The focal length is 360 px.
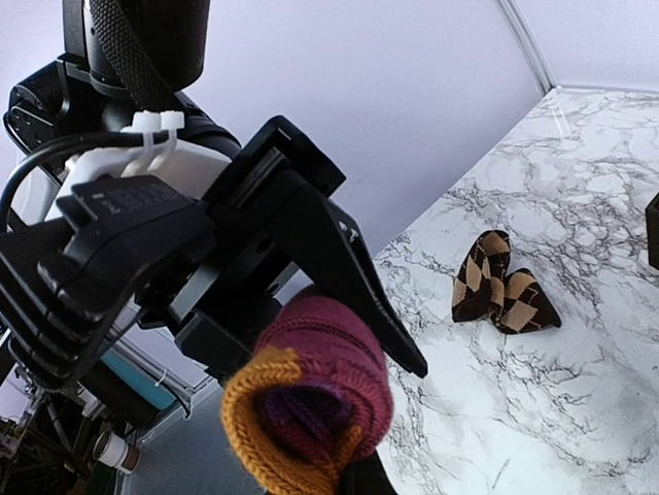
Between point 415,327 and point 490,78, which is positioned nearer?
point 415,327

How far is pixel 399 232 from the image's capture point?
66.3 cm

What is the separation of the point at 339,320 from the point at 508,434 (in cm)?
27.1

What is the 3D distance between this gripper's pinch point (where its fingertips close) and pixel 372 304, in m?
0.04

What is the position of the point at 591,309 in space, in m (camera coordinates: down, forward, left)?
(0.063, 0.274, -0.265)

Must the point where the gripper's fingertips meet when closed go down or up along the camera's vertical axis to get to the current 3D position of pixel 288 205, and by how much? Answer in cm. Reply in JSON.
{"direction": "up", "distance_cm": 6.5}

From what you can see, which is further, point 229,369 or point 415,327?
point 415,327

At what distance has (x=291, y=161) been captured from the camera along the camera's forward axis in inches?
5.01

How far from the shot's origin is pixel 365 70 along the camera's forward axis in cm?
55.5

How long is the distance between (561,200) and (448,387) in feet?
0.94

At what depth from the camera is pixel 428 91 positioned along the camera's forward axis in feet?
1.94

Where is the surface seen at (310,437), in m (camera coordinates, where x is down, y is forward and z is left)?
(0.040, 0.067, 0.002)

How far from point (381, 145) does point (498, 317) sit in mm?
376

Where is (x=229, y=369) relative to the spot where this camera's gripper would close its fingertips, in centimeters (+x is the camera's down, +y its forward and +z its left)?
(-0.5, 3.2, 3.6)

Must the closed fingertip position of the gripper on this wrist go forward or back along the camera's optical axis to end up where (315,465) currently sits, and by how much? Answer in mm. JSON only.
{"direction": "back", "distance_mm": 30}

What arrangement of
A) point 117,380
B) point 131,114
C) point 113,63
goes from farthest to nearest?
point 117,380, point 131,114, point 113,63

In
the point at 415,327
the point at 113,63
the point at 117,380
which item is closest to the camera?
the point at 113,63

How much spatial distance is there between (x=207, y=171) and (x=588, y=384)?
1.077 feet

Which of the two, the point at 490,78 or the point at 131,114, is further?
the point at 490,78

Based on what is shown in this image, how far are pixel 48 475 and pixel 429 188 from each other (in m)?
3.40

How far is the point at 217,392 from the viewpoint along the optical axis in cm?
61.0

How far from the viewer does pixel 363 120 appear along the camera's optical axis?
0.58m

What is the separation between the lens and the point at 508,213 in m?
0.45

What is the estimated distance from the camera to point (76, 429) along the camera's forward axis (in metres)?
2.48

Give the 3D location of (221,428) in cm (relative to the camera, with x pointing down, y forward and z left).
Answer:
(30.2, 52.0, 16.4)

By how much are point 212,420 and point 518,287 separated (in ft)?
1.72

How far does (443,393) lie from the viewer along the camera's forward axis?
0.33 metres
